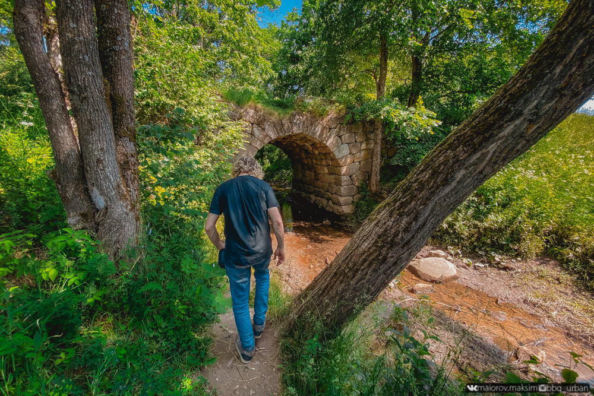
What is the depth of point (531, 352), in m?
2.113
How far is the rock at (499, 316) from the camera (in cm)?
273.8
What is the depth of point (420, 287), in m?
3.232
